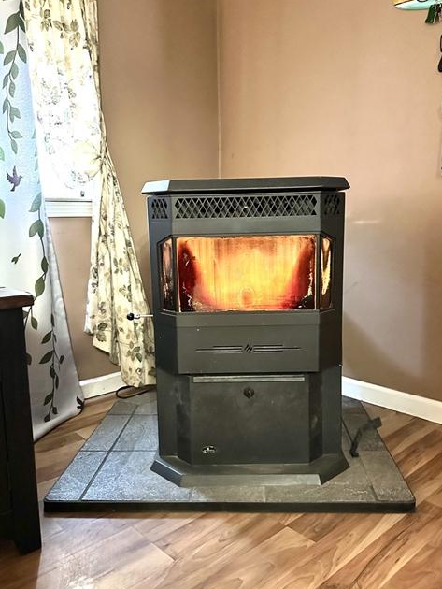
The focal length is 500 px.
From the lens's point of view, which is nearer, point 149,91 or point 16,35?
point 16,35

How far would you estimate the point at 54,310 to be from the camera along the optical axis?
205 cm

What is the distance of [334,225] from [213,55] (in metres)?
1.63

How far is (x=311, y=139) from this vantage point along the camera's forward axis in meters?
2.26

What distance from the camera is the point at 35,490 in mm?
1256

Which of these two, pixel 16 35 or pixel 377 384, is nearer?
pixel 16 35

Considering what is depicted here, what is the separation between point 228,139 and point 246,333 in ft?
5.01

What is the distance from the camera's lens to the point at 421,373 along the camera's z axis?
6.51 ft

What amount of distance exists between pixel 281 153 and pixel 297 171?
0.13 metres

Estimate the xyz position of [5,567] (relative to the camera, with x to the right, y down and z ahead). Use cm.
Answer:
(-52, 66, 120)

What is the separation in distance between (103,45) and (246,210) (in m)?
1.28

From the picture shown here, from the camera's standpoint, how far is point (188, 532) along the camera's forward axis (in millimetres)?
1300

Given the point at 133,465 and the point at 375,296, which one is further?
the point at 375,296

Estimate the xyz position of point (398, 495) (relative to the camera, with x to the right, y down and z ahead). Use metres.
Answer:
(0.50, 0.57, 1.38)

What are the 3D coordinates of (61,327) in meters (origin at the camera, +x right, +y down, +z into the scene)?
(-0.66, 0.14, 2.07)

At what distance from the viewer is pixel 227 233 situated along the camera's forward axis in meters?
1.39

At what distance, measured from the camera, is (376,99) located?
2.02m

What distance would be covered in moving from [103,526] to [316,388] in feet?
2.34

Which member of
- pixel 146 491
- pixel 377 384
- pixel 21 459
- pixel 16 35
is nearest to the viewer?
pixel 21 459

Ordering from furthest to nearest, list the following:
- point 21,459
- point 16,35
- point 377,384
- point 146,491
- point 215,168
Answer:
point 215,168 → point 377,384 → point 16,35 → point 146,491 → point 21,459

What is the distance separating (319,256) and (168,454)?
0.78 m

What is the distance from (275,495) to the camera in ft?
4.60

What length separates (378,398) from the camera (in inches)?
83.6
